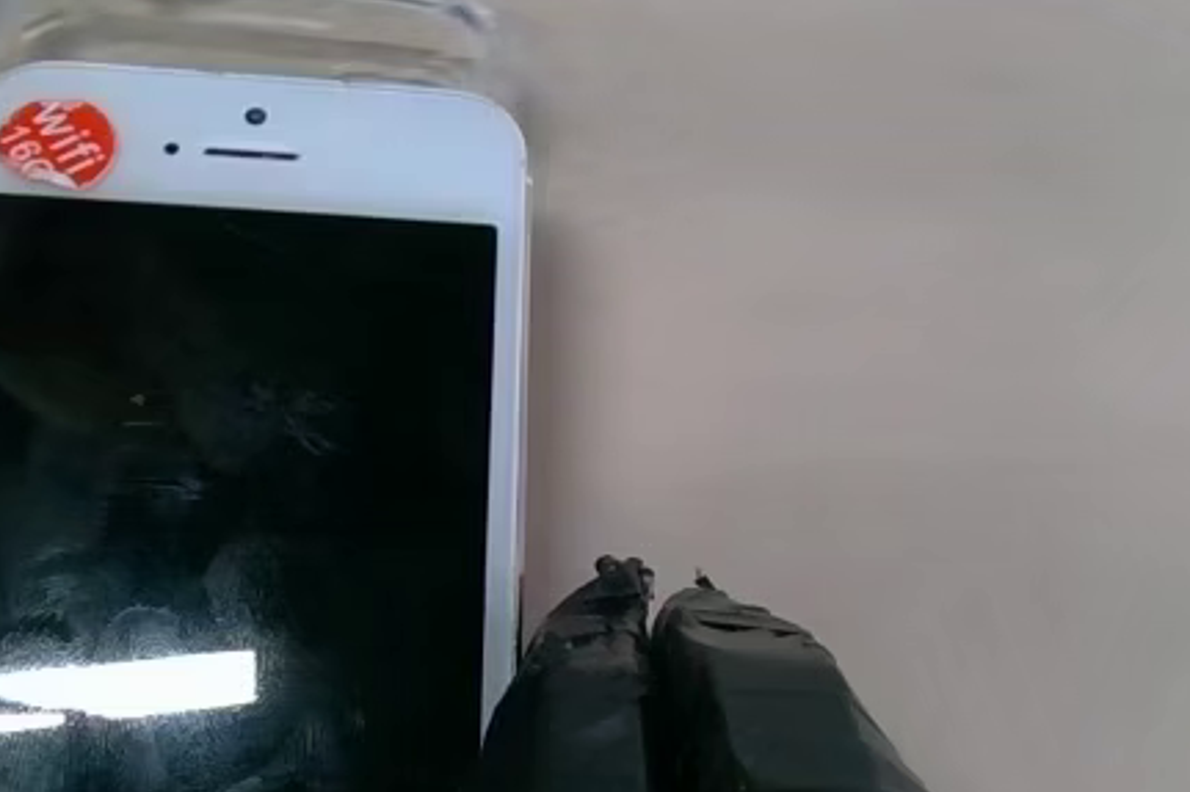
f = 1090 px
Input: In a list sorted by decreasing x-coordinate, would an object exactly at the image centre come before or after the white smartphone?
(A) before
(B) after
Output: A
Input: If the left and right halves of the photo were swapped, would the white smartphone end up in the left half?
(A) no
(B) yes
Output: A
